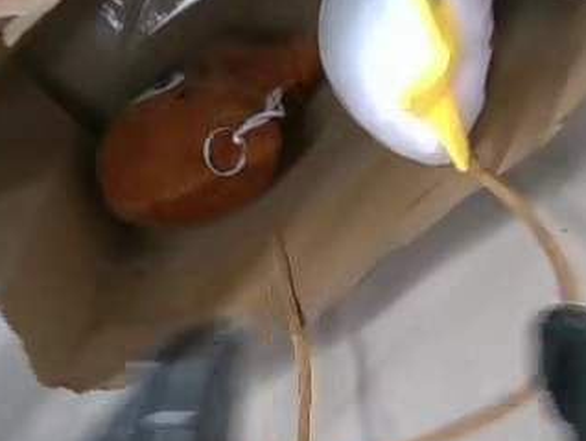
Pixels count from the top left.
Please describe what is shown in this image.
A wrist or gripper camera looks down into an open brown bag holding a rounded item with a loop attached, while another rounded item with a pointed part is near the bag's rim and dark gripper parts show at the edges.
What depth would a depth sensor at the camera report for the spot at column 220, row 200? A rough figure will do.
10in
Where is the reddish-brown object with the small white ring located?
Inside the paper bag
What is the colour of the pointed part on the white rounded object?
Yellow
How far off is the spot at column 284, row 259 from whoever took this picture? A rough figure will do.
9in
